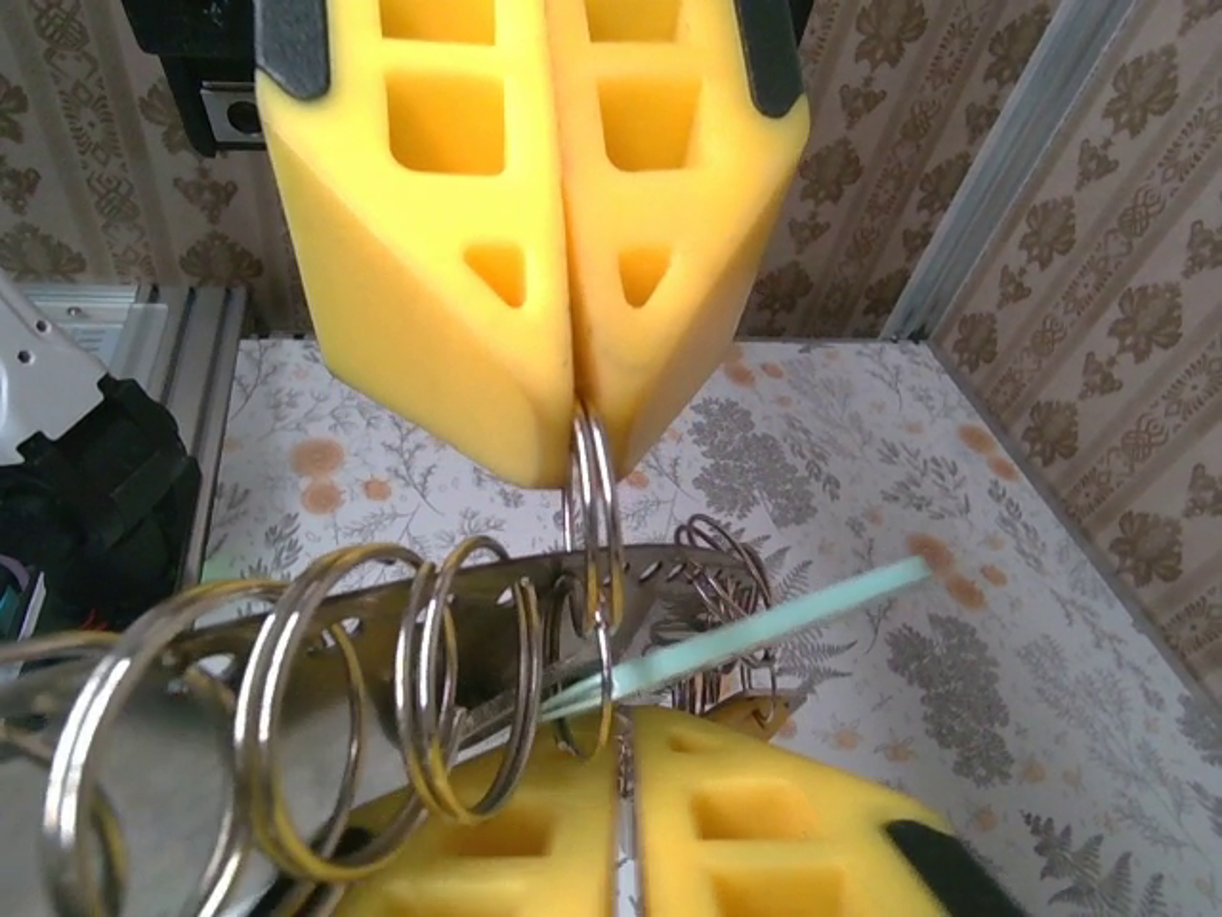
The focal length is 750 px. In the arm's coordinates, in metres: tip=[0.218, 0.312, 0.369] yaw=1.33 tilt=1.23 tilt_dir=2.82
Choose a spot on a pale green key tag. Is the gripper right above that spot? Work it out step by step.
Pale green key tag: at (579, 702)
Going straight down, the gripper lands: below the image
Error right in the image ≈ -0.009 m
Error up in the image ≈ -0.002 m
Image right, in the arm's axes = (cos(yaw), sin(yaw)) = (cos(1.33), sin(1.33)) = (0.238, 0.971)
Image up, in the arm's axes = (-sin(yaw), cos(yaw)) = (-0.971, 0.238)
Move = error right × image right + error up × image up = -0.009 × (0.238, 0.971) + (-0.002) × (-0.971, 0.238) = (0.000, -0.009) m
Target = tip + move = (0.218, 0.312) + (0.000, -0.009) = (0.218, 0.303) m
Distance to move = √(0.000² + (-0.009)²) = 0.009 m
Lined up (within 0.02 m)? 0.009 < 0.02, so yes
